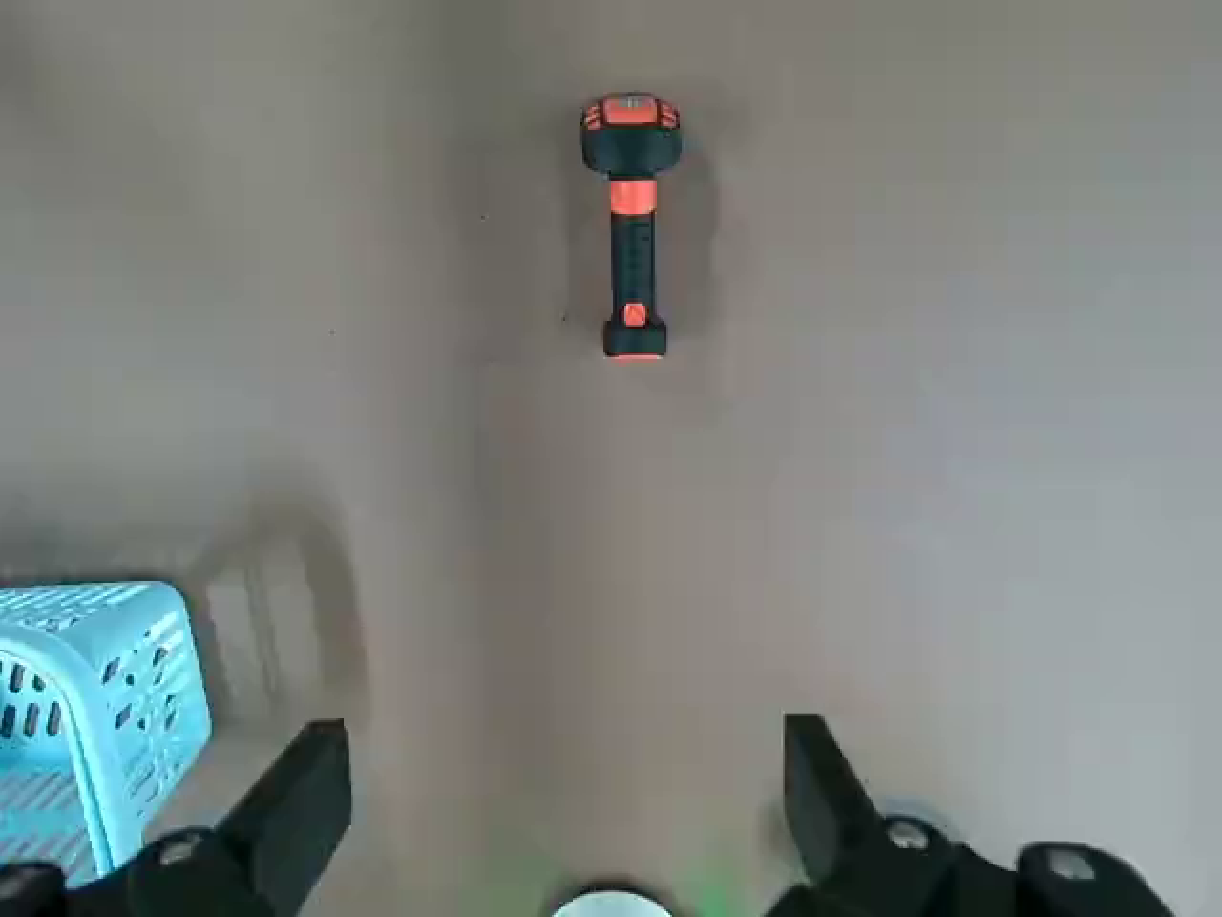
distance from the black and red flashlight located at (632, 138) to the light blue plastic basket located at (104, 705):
533 millimeters.
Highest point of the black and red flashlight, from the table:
81 millimeters.
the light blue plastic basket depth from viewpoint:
510 millimeters.
